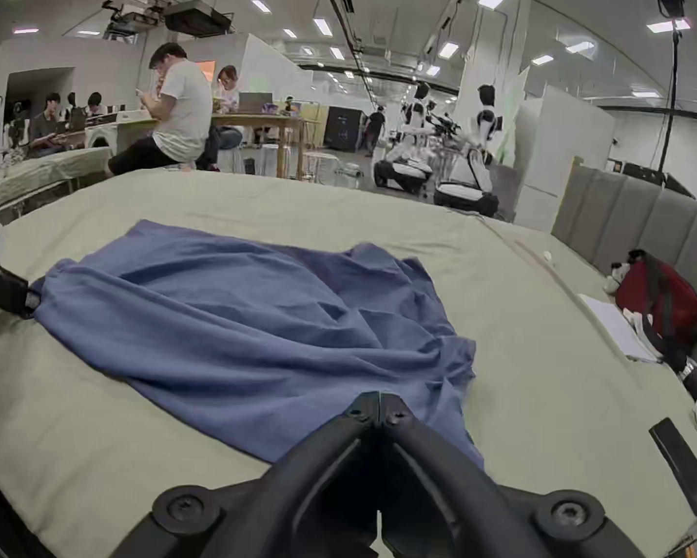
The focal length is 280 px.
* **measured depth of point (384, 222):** 72 cm.
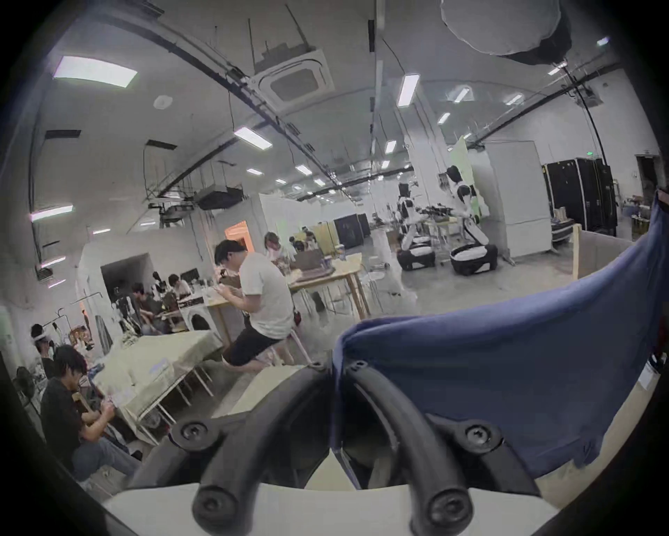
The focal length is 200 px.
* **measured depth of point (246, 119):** 357 cm.
